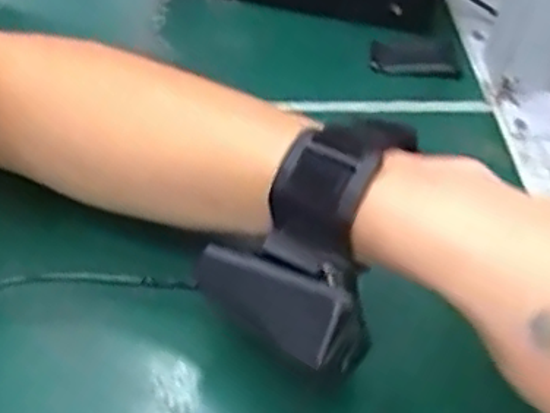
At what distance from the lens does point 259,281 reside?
0.308 metres

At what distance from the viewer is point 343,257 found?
0.996 ft

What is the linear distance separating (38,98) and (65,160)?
2.9 cm

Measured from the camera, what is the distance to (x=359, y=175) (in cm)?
29.3

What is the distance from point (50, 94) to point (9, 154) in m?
0.037

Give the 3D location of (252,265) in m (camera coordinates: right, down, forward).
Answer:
(-0.009, 0.023, 0.313)

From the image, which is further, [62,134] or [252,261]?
[62,134]

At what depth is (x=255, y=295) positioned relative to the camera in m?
0.309

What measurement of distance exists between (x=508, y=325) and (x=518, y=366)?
16 mm

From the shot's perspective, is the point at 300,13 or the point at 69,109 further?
the point at 300,13

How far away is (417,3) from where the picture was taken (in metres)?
0.498

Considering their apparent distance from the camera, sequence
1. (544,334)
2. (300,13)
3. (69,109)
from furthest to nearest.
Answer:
1. (300,13)
2. (69,109)
3. (544,334)

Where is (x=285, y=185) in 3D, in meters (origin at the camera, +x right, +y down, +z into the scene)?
(0.004, -0.008, 0.310)

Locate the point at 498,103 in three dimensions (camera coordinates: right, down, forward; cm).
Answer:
(12.8, -5.9, 47.4)

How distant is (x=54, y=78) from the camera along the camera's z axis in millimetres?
346

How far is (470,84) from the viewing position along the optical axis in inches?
19.25

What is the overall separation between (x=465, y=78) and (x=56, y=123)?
0.837 feet

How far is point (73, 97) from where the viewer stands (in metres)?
0.344

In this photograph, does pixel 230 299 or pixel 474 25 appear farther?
pixel 474 25

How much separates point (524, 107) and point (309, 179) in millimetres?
226

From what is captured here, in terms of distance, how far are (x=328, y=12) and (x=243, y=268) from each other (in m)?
0.253

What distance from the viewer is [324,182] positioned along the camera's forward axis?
29.6 cm

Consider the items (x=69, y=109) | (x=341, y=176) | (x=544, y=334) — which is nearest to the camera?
(x=544, y=334)
